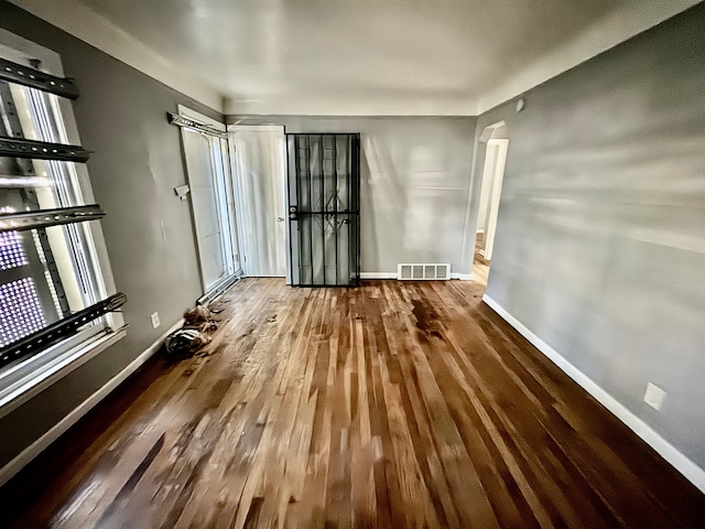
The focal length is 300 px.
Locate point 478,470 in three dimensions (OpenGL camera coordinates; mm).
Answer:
(663, -1080, -1571)

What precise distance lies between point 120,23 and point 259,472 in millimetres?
2942

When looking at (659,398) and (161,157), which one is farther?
(161,157)

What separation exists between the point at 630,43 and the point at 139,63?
340cm

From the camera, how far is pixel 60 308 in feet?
6.03

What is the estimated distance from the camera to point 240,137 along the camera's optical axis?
4105 millimetres

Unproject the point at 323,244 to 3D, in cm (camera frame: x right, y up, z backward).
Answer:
(-42, 29, -427)

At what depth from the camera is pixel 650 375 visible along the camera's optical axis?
1.72 meters

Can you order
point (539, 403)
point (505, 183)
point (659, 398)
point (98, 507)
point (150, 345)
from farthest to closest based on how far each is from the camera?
point (505, 183) > point (150, 345) > point (539, 403) > point (659, 398) > point (98, 507)

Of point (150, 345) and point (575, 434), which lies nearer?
point (575, 434)

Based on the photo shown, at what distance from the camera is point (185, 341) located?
2.64 metres

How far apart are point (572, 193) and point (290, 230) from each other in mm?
3223

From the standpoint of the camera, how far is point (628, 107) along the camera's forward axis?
183 cm

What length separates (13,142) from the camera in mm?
1474

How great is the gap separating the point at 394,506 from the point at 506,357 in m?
1.68

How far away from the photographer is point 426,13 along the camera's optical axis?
6.05 ft

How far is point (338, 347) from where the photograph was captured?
2740 mm

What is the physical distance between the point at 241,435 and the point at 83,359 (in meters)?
1.12

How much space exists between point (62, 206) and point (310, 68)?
2260 mm

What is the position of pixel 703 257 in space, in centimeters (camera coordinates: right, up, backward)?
(171, 3, -146)

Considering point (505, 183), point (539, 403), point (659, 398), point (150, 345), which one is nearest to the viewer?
point (659, 398)

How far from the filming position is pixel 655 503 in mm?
1410
